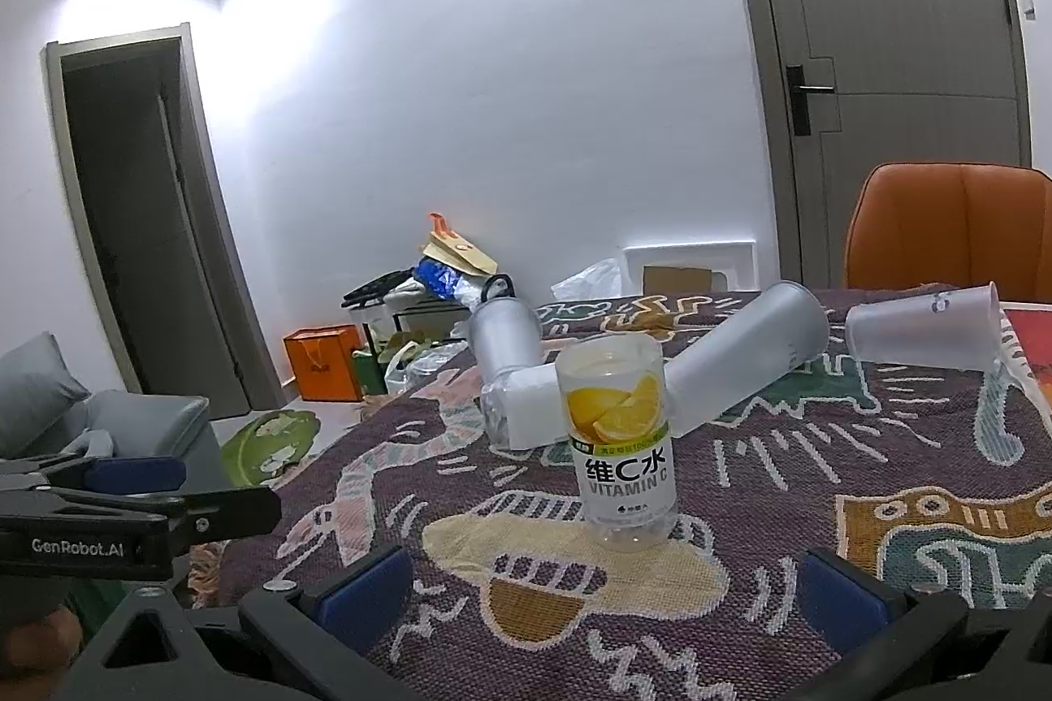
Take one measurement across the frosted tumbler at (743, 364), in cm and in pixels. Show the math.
Physical size ≈ 6.6 cm
Endpoints: (719, 324), (759, 390)
Size in the image = √((759 − 719)² + (390 − 324)²) = 77 px
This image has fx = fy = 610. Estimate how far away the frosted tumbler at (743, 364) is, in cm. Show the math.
Depth = focal length × physical size / size in the image = 610 × 6.6 / 77 = 52.3 cm
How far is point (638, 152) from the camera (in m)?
1.845
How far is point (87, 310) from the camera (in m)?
1.722
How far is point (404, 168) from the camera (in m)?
2.130
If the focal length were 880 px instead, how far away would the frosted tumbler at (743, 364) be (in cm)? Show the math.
Depth = focal length × physical size / size in the image = 880 × 6.6 / 77 = 75.4 cm
